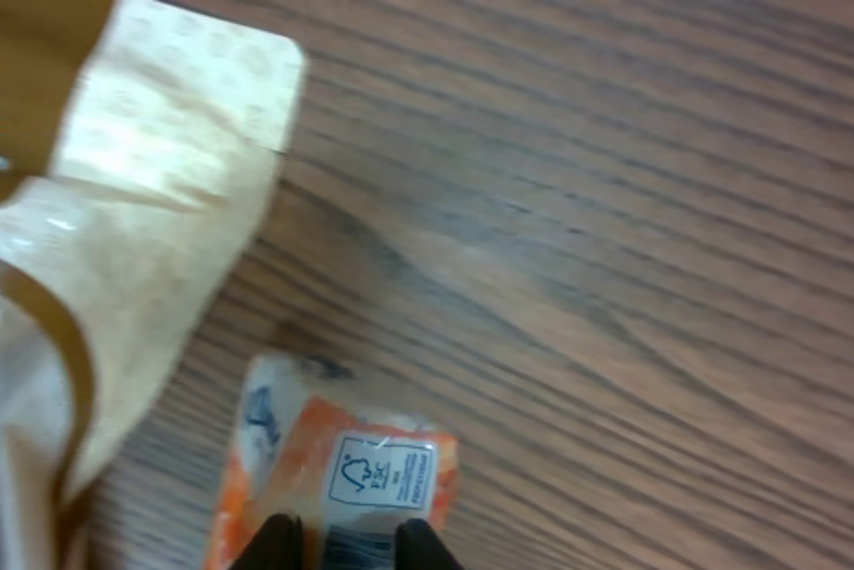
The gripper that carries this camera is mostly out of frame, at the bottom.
Query: fingertips to the packet at (26,146), forward component along the tool axis only? Tell me briefly.
Result: Roughly 5.3 cm.
Query: Shift the hand to face the packet at (26,146): how much over and up or down? Answer in a sentence.
Result: Correction is 6.7 cm to the left and 5.5 cm up.
